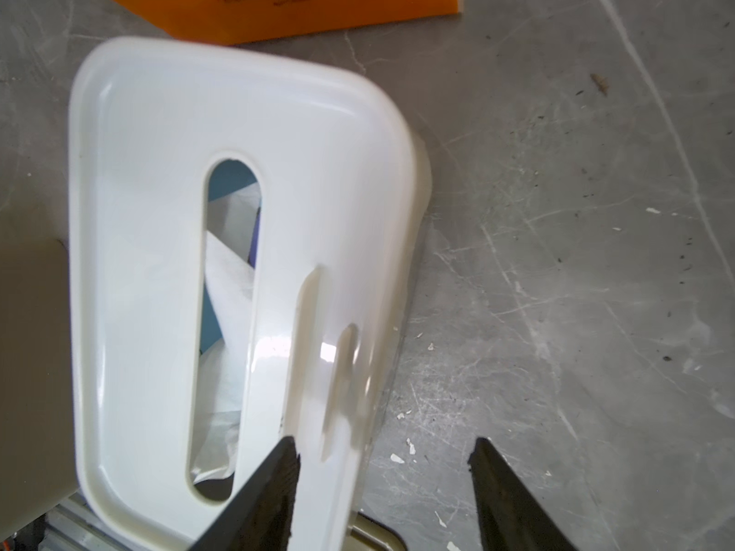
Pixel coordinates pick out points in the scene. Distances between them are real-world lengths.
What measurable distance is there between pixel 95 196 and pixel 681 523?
331mm

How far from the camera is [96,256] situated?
0.133 meters

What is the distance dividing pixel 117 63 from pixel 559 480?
286 mm

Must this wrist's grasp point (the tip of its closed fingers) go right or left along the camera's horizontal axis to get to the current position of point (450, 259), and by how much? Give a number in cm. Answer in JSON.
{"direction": "right", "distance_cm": 4.5}

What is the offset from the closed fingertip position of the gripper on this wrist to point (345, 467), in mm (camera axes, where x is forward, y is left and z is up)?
(29, 13, -21)

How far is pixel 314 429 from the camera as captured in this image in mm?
122

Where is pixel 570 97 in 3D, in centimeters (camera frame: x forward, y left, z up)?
(15.5, -10.4, 8.5)

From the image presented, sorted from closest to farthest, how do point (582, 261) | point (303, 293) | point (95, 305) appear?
point (303, 293)
point (95, 305)
point (582, 261)

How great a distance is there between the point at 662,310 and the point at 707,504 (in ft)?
0.352

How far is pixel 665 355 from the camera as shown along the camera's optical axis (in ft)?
0.524

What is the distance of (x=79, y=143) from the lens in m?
0.122

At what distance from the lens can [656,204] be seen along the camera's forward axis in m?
0.152

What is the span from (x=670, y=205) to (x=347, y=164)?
16.6cm

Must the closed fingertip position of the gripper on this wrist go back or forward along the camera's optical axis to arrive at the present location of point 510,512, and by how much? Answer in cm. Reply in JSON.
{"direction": "back", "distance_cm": 2.9}

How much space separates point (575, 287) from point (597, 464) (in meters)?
0.099

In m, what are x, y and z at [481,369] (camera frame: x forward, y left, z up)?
(0.186, -0.069, -0.053)

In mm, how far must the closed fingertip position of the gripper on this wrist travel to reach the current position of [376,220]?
68

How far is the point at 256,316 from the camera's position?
0.392 feet

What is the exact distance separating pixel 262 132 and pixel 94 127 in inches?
2.75

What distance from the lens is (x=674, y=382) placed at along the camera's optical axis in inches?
6.31

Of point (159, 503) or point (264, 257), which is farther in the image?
point (159, 503)

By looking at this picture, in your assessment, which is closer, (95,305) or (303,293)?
(303,293)

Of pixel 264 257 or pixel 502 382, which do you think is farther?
pixel 502 382

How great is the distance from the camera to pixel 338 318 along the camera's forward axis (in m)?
0.112

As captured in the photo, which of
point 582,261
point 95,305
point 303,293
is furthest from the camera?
point 582,261

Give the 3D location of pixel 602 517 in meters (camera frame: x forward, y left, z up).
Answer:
(0.180, -0.141, -0.135)

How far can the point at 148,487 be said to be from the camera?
0.494 feet
